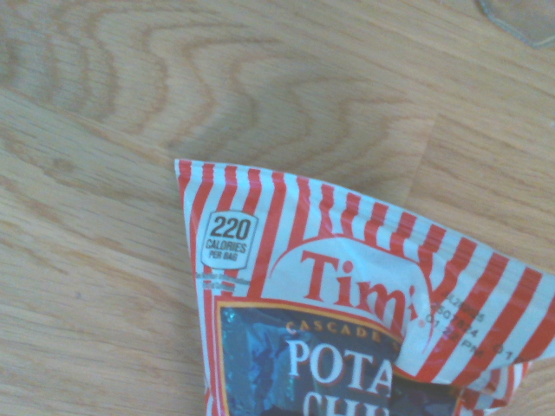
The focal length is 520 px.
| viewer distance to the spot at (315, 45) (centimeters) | 19.2 |
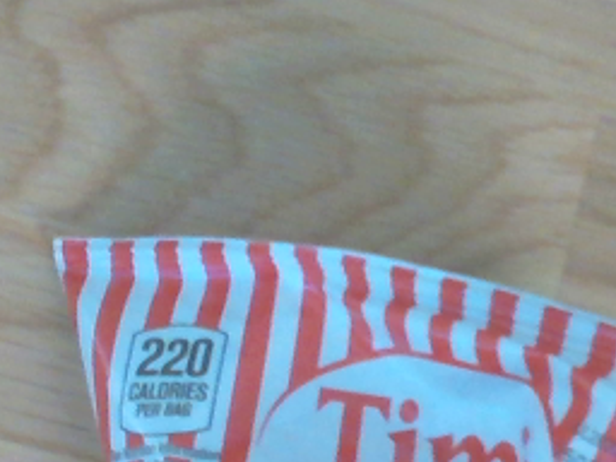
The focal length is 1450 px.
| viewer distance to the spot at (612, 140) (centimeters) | 28.3 |
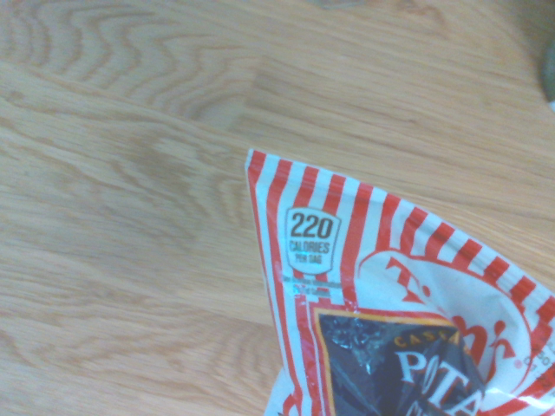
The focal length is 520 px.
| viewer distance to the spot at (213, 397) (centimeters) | 28.8 |
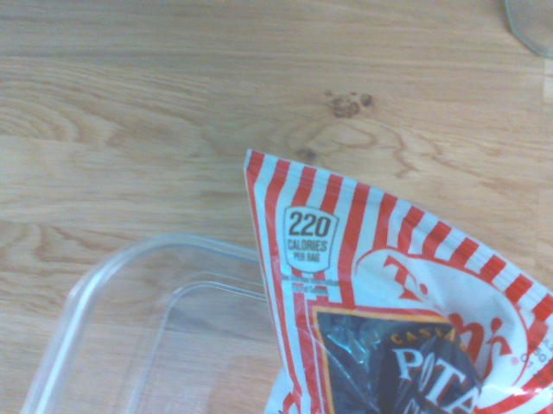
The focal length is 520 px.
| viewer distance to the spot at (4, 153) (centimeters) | 31.7 |
